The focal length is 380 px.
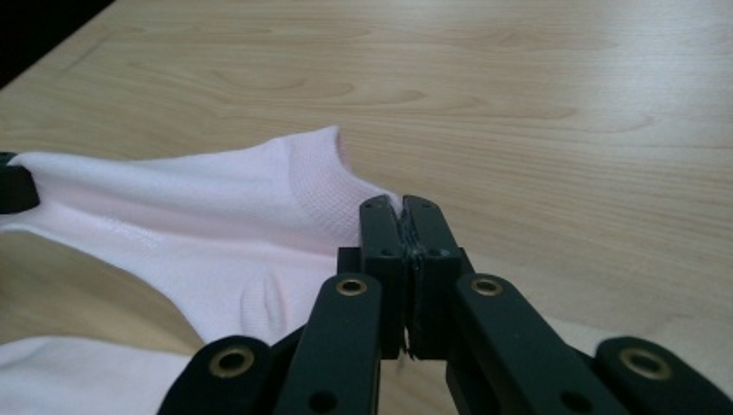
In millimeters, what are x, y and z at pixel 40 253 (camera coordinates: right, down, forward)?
(-208, 30, 238)

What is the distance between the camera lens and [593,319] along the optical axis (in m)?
0.137

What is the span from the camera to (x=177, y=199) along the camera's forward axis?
139mm

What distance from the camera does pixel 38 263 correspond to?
233mm

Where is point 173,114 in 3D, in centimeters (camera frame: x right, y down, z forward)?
(-14.9, -7.2, 29.1)

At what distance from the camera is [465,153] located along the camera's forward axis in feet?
0.643

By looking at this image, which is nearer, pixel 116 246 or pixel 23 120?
pixel 116 246

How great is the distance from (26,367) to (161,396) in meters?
0.074

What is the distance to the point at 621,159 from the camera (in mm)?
171

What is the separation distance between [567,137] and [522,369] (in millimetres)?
166

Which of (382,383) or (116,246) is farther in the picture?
(116,246)

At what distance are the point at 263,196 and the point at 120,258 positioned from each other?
0.089m

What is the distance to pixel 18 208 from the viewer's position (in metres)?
0.175

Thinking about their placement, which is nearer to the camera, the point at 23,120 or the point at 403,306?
the point at 403,306

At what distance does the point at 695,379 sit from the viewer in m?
0.052

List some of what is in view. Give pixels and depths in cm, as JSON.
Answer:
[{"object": "ribbed cuff", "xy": [318, 173], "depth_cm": 11.7}]

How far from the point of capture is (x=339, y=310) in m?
0.063

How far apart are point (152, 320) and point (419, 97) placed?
0.626ft
